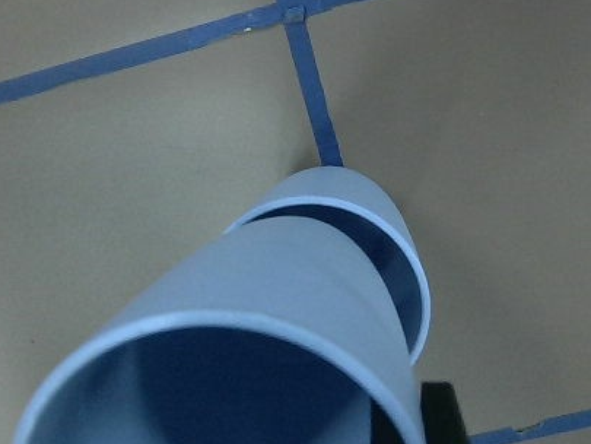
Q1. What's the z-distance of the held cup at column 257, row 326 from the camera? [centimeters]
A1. 11.9 centimeters

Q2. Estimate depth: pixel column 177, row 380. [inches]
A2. 7.5 inches

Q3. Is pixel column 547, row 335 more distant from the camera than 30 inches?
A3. no

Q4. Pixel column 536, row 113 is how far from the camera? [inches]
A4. 11.9 inches

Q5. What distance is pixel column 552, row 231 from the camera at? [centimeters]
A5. 31.7 centimeters

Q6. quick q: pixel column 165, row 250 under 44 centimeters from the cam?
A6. yes

